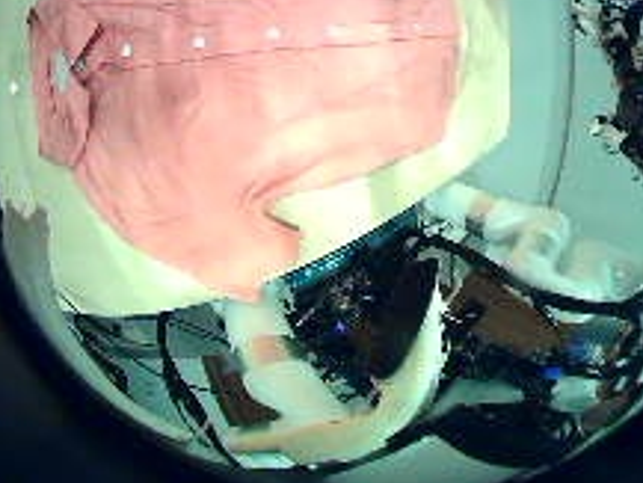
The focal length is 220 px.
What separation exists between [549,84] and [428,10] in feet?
2.94

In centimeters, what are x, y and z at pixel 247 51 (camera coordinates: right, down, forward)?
(-8.9, -17.5, 17.2)

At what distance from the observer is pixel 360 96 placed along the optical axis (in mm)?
250

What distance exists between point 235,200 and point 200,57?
0.16m

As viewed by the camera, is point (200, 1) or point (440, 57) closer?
point (200, 1)

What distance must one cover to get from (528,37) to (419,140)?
0.91 meters

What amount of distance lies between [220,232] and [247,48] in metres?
0.22

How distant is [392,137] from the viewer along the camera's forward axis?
312 millimetres

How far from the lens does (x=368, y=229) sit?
409 millimetres

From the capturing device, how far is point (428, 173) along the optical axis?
405 millimetres

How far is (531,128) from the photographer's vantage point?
707 millimetres

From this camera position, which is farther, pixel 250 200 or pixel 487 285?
pixel 487 285

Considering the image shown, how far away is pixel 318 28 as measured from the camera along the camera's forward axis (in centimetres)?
17.3

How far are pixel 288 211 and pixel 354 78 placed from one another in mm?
199

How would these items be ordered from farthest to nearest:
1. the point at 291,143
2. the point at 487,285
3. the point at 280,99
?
the point at 487,285, the point at 291,143, the point at 280,99

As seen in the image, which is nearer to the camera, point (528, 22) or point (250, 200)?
point (250, 200)

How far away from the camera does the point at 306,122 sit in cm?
24.8

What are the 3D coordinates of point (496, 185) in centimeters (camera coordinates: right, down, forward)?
(102.0, -21.3, 110.8)

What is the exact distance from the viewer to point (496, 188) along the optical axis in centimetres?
112.4

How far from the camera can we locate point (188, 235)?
0.28 metres

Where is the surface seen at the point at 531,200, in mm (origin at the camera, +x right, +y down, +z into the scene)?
(1138, -63, 968)

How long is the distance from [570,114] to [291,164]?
3.815ft

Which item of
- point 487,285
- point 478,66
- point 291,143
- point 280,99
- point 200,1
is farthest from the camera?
point 487,285
